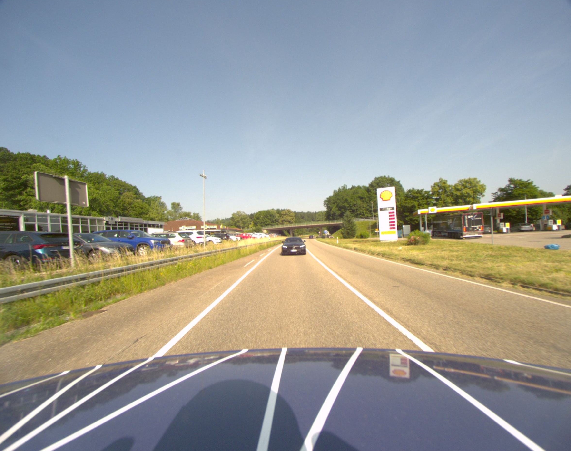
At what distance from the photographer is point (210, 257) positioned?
44.6ft

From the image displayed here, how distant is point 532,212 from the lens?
54.5 meters

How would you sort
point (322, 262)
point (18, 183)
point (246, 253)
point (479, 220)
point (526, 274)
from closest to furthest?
point (526, 274) → point (322, 262) → point (246, 253) → point (479, 220) → point (18, 183)

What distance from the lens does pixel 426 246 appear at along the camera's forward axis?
50.7 feet

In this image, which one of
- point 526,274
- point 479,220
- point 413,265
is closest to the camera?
point 526,274

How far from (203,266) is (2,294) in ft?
23.3

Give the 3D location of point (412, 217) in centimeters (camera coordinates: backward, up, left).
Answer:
(-6486, 211, -3689)

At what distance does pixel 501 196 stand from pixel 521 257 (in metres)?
70.3

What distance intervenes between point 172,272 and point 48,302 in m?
4.14

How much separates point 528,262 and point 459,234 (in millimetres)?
33612

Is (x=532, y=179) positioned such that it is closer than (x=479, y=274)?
No

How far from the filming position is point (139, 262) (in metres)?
8.25

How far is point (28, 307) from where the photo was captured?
15.4ft

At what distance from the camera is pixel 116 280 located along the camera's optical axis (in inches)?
262

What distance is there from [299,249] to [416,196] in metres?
64.0

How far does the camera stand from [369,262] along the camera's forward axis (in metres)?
11.7

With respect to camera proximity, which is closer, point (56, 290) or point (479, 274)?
point (56, 290)

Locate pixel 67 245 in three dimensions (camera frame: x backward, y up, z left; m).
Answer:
(-7.92, -0.75, 7.84)

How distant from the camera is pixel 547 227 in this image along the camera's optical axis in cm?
3871

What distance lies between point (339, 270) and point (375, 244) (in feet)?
43.4

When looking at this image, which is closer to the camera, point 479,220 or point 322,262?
point 322,262

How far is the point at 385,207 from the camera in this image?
28.4 metres

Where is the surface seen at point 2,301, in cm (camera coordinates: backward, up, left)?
(-424, -149, 553)
